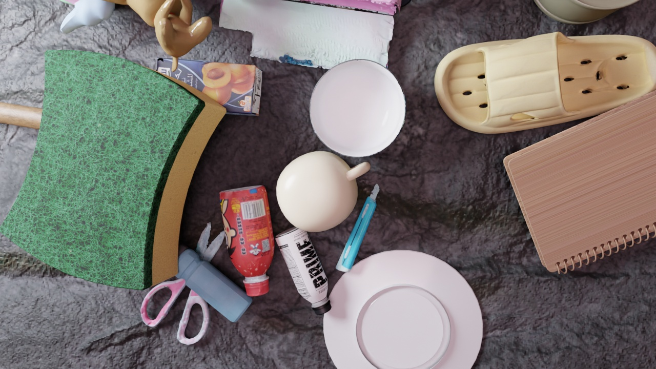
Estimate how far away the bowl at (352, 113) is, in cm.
57.1
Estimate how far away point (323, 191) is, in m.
0.519
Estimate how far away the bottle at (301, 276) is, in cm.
60.8
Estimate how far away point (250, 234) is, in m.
0.570
